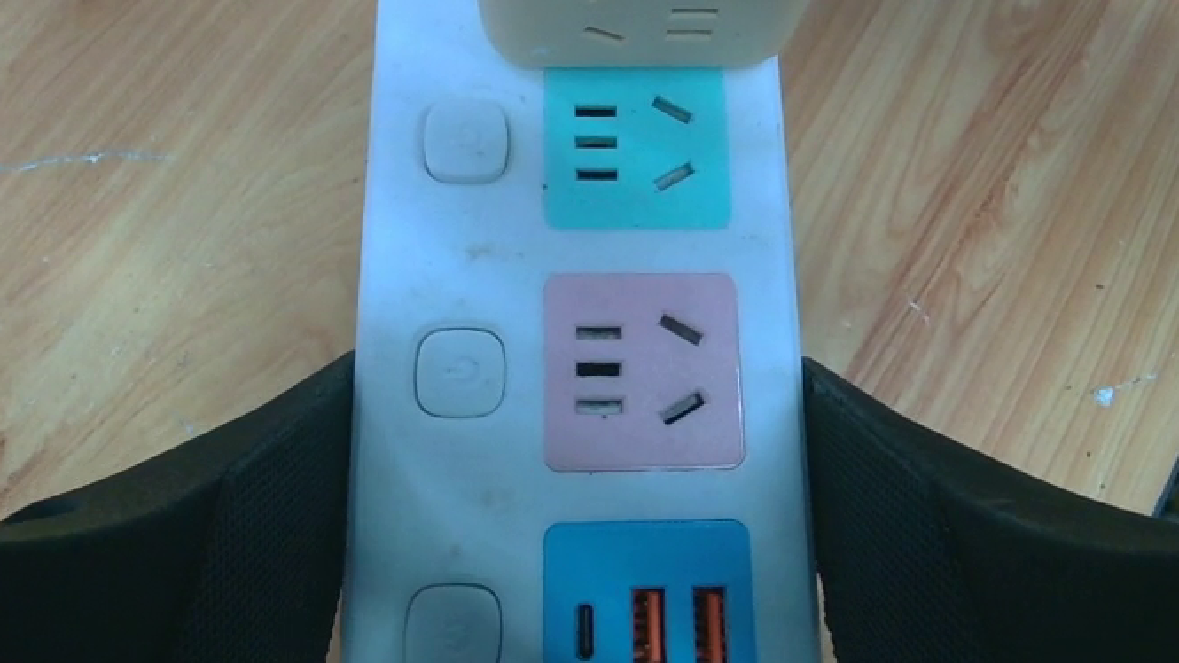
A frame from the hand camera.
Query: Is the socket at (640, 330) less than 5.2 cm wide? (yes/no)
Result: Yes.
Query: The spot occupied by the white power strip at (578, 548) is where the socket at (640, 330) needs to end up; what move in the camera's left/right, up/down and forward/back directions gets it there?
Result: 1 cm to the left, 3 cm down, 1 cm back.
